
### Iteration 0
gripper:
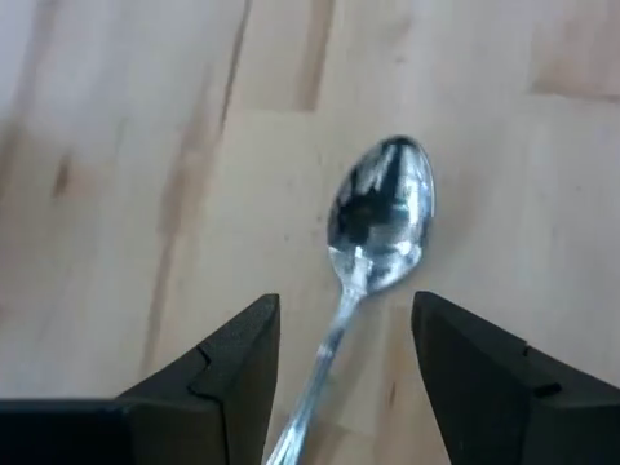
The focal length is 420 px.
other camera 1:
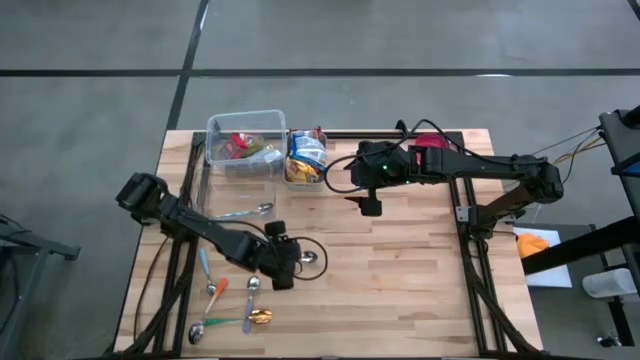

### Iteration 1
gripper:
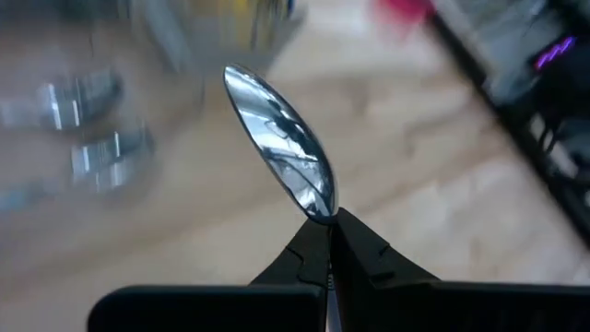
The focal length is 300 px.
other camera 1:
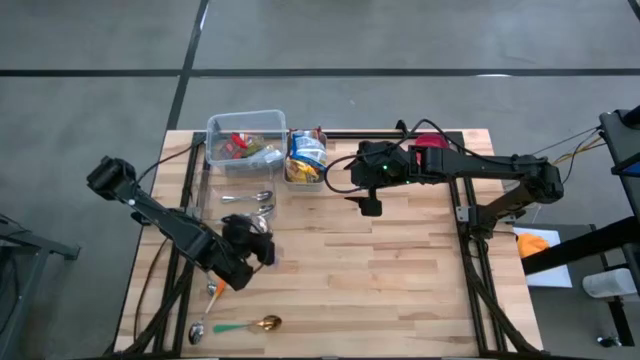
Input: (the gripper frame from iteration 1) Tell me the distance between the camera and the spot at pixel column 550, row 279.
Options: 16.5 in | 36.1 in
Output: 16.5 in
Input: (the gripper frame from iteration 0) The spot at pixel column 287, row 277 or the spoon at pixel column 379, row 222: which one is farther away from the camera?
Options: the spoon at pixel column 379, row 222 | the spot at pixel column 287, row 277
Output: the spot at pixel column 287, row 277
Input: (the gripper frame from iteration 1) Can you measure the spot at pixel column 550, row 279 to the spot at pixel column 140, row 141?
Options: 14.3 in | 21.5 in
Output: 21.5 in
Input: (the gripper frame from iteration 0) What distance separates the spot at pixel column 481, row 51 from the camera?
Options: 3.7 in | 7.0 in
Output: 7.0 in
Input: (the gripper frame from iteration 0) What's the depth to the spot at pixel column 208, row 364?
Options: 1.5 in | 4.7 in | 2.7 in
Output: 2.7 in
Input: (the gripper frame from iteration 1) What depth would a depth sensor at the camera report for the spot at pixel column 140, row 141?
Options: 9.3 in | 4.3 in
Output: 9.3 in
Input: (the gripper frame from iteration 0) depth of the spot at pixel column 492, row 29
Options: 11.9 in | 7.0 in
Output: 7.0 in
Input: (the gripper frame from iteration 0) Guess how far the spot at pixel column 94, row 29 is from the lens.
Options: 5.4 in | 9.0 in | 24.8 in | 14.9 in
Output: 9.0 in
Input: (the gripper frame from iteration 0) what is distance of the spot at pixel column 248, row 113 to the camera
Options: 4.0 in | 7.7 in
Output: 7.7 in
